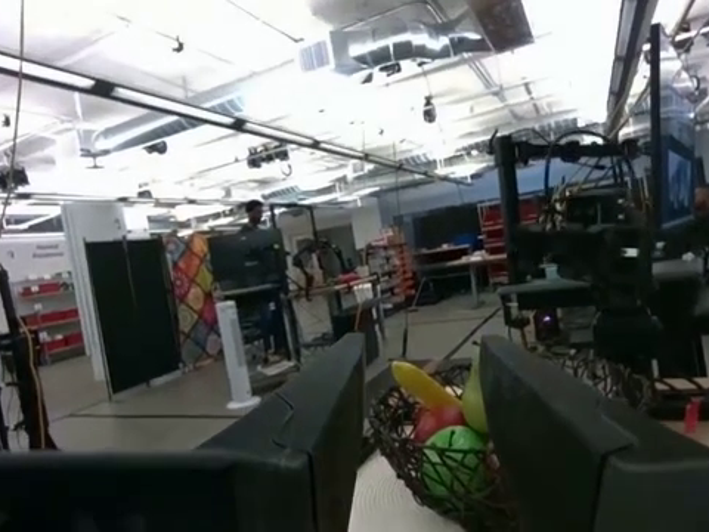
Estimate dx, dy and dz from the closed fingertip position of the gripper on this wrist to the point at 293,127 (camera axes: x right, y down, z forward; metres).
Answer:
(-0.639, -1.436, 4.851)

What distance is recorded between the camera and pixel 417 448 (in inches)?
16.02

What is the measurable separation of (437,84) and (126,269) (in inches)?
136.61

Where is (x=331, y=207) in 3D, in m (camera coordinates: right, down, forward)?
(-0.231, -0.603, 4.992)

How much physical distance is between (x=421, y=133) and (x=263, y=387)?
3.055 m

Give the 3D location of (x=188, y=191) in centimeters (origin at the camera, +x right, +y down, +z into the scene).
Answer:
(-174.7, -78.6, 514.8)

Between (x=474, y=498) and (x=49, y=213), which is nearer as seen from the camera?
(x=474, y=498)

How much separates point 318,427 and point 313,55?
4219mm

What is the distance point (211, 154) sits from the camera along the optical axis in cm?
512.5

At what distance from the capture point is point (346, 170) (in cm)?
516.2

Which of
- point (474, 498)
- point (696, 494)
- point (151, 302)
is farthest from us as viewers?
point (151, 302)

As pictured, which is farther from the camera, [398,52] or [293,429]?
[398,52]

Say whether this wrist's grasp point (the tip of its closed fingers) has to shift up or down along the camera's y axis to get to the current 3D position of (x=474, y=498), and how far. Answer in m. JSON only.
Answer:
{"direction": "down", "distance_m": 0.164}

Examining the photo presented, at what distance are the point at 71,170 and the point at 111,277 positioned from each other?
4.559ft

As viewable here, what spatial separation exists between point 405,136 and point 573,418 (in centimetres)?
520.5

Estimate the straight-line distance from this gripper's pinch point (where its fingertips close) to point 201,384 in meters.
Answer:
4.279

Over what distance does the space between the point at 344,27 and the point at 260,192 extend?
2.076 metres

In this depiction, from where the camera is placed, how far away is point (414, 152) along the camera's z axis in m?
5.089

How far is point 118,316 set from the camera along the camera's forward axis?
4.198 metres

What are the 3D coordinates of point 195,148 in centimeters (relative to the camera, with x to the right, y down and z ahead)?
(-165.0, -122.4, 508.4)

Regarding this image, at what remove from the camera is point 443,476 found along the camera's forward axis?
1.265ft

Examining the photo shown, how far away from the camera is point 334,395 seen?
0.243 ft

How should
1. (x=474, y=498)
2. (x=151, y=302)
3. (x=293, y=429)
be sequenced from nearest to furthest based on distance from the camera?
1. (x=293, y=429)
2. (x=474, y=498)
3. (x=151, y=302)

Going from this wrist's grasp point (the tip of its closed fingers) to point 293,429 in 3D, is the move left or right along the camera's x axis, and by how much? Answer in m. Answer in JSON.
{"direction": "left", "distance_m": 0.024}

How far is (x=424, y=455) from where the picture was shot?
40.0 cm

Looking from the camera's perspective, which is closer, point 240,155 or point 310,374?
point 310,374

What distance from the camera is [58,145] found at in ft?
15.616
